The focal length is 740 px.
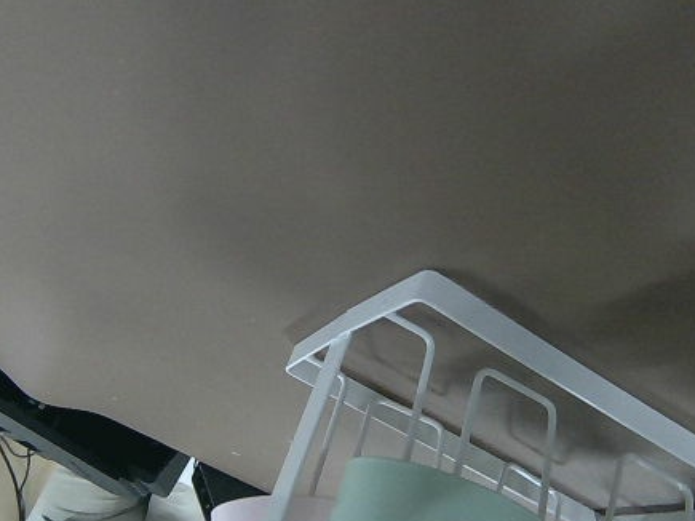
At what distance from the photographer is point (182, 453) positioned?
658 millimetres

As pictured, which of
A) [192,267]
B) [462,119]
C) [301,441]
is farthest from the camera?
[192,267]

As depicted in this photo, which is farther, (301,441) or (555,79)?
(301,441)

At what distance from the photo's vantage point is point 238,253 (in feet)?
1.05

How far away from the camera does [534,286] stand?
0.27m

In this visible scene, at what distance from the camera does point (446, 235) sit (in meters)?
0.26

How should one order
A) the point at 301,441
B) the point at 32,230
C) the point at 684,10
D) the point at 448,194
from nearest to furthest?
1. the point at 684,10
2. the point at 448,194
3. the point at 301,441
4. the point at 32,230

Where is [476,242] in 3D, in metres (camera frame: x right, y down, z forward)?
(0.045, -0.006, 0.256)

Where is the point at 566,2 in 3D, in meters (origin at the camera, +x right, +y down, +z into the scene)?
(0.050, -0.059, 0.172)

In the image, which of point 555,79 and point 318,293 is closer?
point 555,79

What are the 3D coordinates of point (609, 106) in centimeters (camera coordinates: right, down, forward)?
(6.7, -3.9, 19.1)

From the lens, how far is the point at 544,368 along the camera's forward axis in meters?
0.29

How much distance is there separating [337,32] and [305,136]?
46mm

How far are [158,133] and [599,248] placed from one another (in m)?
0.16

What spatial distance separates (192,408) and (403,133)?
36.6 cm

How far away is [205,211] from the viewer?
303mm

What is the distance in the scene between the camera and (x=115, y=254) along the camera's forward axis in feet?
1.20

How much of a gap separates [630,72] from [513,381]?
15.6 centimetres

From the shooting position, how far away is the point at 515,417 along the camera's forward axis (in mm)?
363

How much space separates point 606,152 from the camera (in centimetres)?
20.4

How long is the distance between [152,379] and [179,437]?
0.13m

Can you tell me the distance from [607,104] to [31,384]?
0.55 meters
